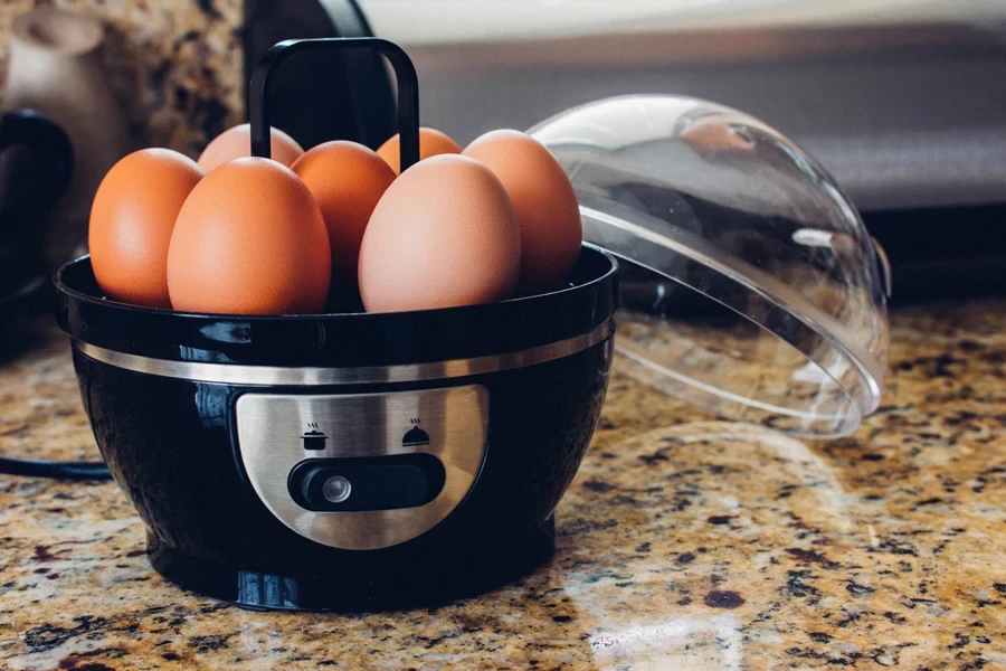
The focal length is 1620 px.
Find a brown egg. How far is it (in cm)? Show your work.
Location: (249, 244)
Edge pixels: (168, 267), (324, 221)
Span in the image = √((324 - 168)² + (267 - 221)²) = 163 px
Actual span ≈ 4.7 cm
Depth = focal length · actual span / span in the image = 1620 · 4.7 / 163 = 46.7 cm
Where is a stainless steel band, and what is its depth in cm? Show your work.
Location: (345, 372)
Edge pixels: (77, 350), (609, 337)
Span in the image = √((609 - 77)² + (350 - 337)²) = 532 px
Actual span ≈ 14.9 cm
Depth = focal length · actual span / span in the image = 1620 · 14.9 / 532 = 45.4 cm
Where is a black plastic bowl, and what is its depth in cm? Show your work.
Location: (360, 353)
Edge pixels: (101, 438), (592, 425)
Span in the image = √((592 - 101)² + (438 - 425)²) = 491 px
Actual span ≈ 14.4 cm
Depth = focal length · actual span / span in the image = 1620 · 14.4 / 491 = 47.5 cm
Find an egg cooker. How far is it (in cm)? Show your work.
Location: (475, 379)
Edge pixels: (129, 497), (861, 234)
Span in the image = √((861 - 129)² + (497 - 234)²) = 778 px
Actual span ≈ 22.9 cm
Depth = focal length · actual span / span in the image = 1620 · 22.9 / 778 = 47.7 cm
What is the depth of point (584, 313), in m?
0.481
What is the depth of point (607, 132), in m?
0.646
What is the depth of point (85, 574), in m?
0.527
